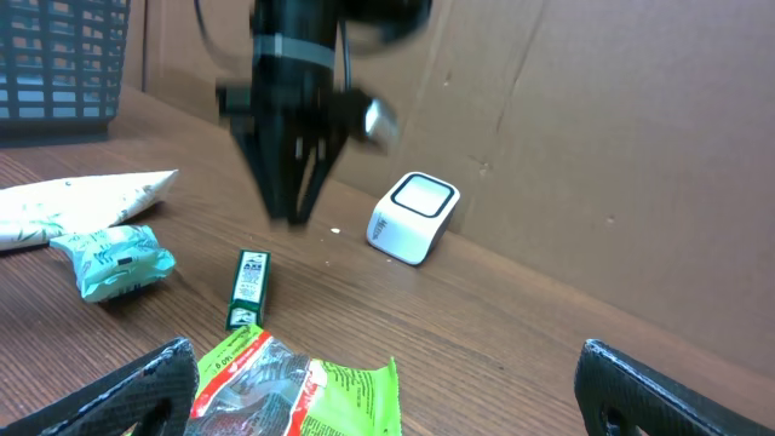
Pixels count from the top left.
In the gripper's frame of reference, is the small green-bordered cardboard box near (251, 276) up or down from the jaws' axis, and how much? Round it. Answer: down by 13 cm
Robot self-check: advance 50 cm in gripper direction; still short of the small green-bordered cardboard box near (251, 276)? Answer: no
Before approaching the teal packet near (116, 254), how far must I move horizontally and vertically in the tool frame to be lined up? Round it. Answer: left by 22 cm / down by 9 cm
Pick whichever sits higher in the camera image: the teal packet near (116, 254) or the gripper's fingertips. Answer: the teal packet near (116, 254)
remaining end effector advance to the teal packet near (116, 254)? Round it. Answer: 20 cm
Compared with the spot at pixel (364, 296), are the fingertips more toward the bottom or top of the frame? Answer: bottom
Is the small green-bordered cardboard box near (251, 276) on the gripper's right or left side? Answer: left
